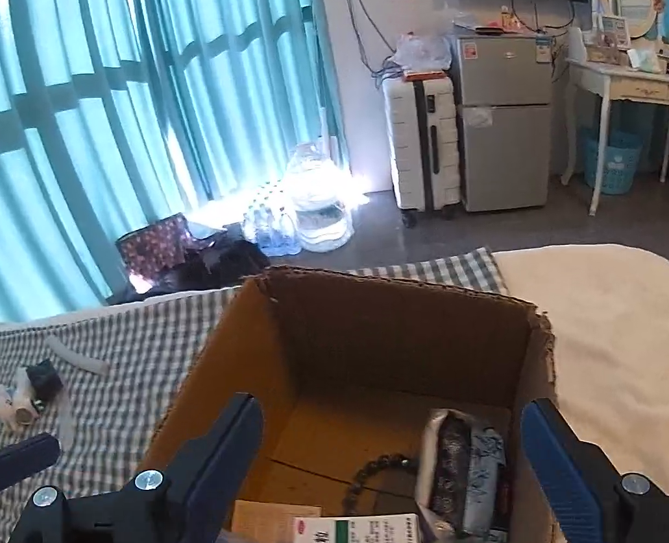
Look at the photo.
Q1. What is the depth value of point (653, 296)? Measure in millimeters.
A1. Roughly 377 millimeters.

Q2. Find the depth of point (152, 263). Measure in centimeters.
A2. It's roughly 167.1 centimeters from the lens.

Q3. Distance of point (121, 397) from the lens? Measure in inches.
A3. 17.6 inches, roughly.

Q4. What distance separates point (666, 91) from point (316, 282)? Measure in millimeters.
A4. Straight line: 1825 millimeters.

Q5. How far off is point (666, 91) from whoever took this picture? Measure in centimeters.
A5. Point (666, 91) sits about 115.0 centimeters away.

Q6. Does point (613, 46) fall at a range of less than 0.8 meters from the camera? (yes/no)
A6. No.

